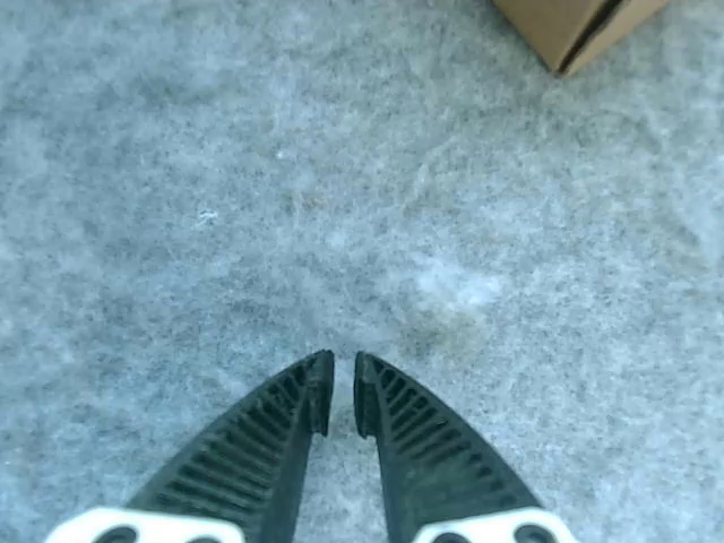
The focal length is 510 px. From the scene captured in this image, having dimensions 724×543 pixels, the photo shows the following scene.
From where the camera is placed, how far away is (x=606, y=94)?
0.475ft

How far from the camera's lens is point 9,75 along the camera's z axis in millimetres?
148

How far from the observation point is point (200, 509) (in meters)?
0.079

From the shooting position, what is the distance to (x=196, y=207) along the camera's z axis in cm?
14.2

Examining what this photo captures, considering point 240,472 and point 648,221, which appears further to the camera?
point 648,221

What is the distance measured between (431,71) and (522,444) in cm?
10.5

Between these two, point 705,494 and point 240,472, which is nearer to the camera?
point 240,472

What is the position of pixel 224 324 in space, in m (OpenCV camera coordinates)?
(-0.041, 0.014, 0.137)

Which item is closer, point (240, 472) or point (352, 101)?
point (240, 472)

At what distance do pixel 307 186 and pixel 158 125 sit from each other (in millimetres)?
46

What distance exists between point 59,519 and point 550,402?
0.427ft

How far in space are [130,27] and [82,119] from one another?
31 millimetres

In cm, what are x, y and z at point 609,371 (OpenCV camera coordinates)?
(6.1, 2.6, 13.4)

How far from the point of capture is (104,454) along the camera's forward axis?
133mm

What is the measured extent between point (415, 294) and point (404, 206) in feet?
0.081

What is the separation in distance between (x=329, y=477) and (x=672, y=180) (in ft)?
0.400

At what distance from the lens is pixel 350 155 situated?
14.3 cm

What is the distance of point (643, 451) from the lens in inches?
5.14

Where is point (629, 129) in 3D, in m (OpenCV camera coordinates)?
(0.071, -0.040, 0.143)

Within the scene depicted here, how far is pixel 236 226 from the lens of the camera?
0.141m

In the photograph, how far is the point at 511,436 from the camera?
0.431 ft
